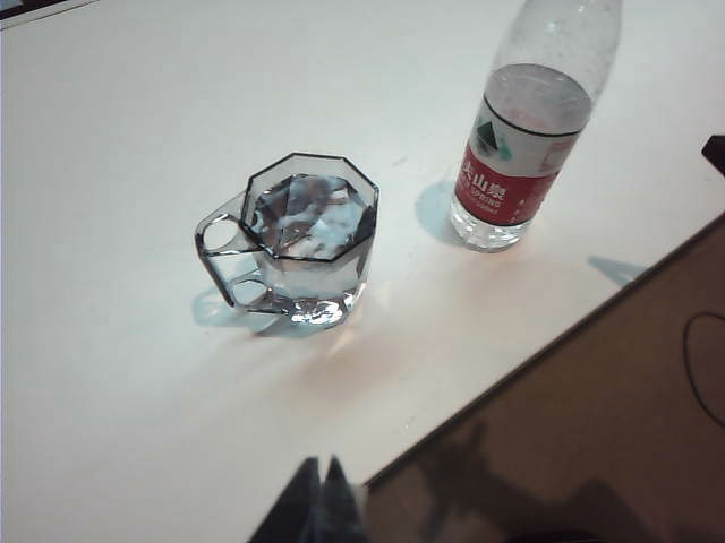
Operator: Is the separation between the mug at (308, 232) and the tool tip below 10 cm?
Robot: No.
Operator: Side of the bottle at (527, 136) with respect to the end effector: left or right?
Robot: right
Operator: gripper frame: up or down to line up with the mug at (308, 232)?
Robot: down
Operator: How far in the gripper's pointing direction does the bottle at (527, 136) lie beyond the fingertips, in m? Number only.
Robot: 0.243
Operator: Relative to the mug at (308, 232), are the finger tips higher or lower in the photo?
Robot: Lower.
